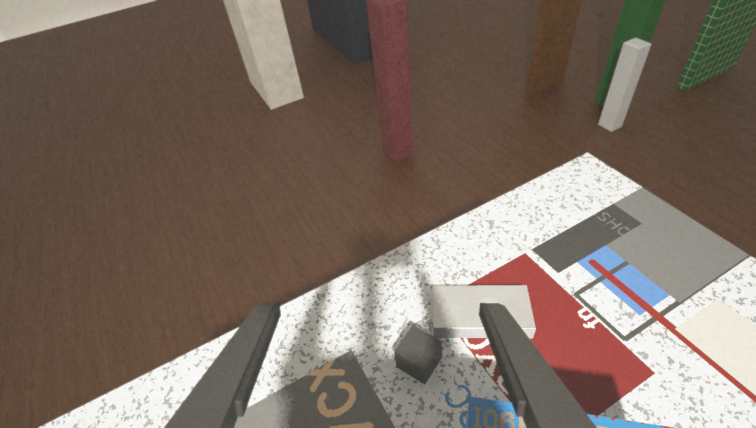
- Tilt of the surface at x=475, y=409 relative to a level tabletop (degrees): 0°
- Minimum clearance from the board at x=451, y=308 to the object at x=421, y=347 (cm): 1.0 centimetres
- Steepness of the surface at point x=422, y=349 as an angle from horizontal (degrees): 0°
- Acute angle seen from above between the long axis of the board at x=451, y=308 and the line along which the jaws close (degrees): 3°
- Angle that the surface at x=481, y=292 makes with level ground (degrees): 1°
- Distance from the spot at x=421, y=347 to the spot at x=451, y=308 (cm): 4.3 centimetres
